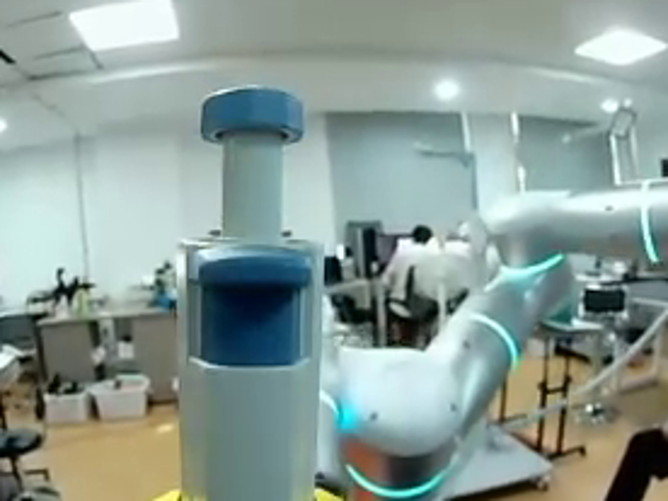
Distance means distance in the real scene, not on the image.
distance from point (194,189) to point (507,255) is roughly 4.74 m
distance from point (102,219) to point (153,124) is roughly 1.12 m
distance from point (170,332) to point (632,298) is roughly 3.43 m
In this photo, of point (170,332) and point (102,219), the one closer to the camera is point (170,332).
The nearer to the camera, of point (632,298) and point (153,124), is point (632,298).
